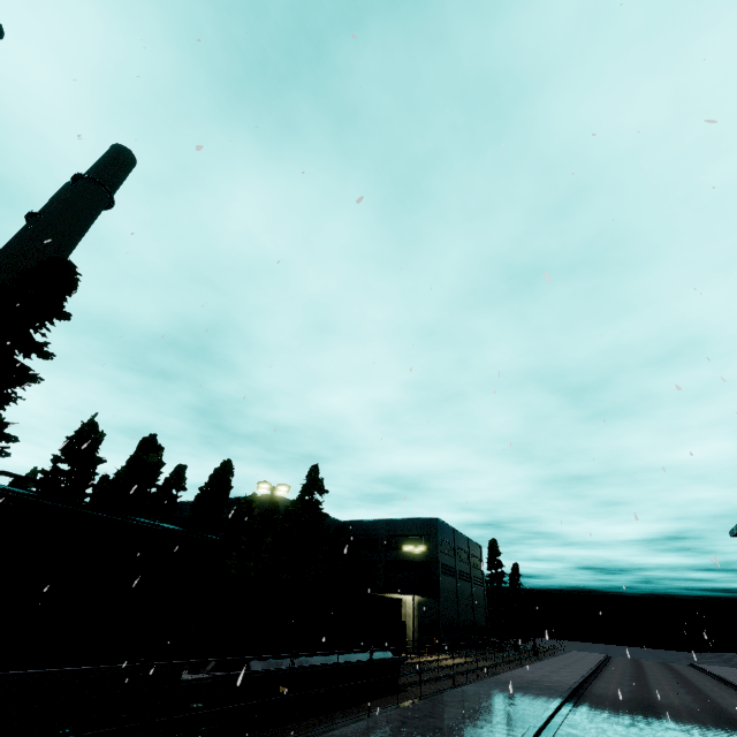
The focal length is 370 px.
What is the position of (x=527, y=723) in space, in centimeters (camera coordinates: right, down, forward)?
(647, 1442, 1495)

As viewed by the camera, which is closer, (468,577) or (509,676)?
(509,676)

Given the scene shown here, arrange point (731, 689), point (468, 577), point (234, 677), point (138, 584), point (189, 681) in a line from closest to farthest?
point (138, 584) → point (189, 681) → point (234, 677) → point (731, 689) → point (468, 577)

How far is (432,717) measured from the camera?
48.0 feet

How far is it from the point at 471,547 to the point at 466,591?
8355mm

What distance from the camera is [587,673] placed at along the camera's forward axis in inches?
1332

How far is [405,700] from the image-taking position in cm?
1733

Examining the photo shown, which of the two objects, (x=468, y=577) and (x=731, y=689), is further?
(x=468, y=577)

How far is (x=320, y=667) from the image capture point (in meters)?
14.4

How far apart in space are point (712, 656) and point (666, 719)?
76.0 metres

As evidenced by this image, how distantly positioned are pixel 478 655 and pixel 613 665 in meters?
21.1

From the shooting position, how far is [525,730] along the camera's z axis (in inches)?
549

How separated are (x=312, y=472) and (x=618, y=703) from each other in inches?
1022

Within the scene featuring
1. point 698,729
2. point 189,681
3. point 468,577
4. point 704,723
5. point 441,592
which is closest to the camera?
point 189,681

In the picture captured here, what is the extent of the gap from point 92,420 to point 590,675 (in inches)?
2137

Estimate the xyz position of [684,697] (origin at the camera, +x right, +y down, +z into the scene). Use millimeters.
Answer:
(23014, 23936, 26828)

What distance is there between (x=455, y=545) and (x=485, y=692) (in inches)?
1482

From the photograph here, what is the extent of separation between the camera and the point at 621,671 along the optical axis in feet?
133

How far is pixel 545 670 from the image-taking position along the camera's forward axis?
33.2 m

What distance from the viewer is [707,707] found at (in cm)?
2348

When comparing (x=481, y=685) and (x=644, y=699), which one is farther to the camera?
(x=644, y=699)

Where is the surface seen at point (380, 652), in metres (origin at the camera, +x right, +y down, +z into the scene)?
(0.60, 14.09, 18.30)

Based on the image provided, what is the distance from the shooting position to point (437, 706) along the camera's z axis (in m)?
16.6
